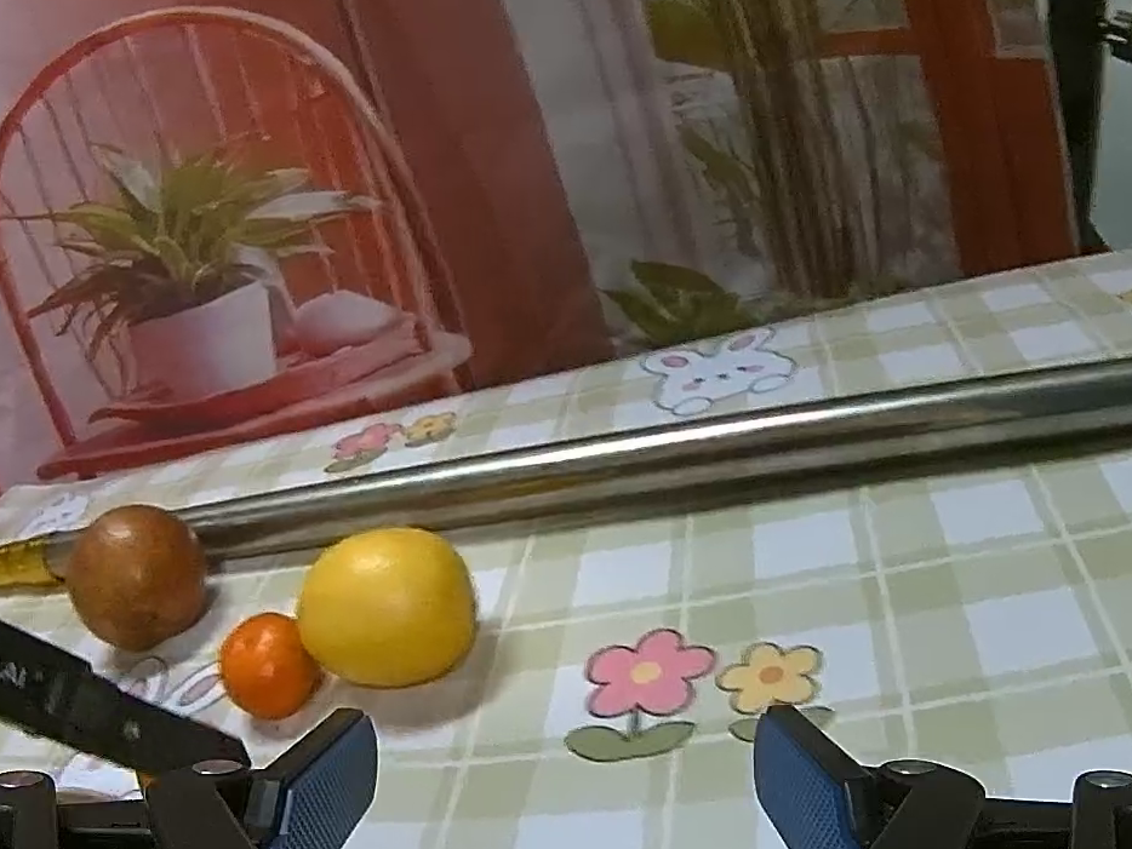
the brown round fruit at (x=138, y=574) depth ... 35.7 cm
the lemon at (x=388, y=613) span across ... 6.1 cm
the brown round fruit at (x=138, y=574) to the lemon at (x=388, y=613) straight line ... 14.5 cm
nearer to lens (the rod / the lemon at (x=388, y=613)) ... the lemon
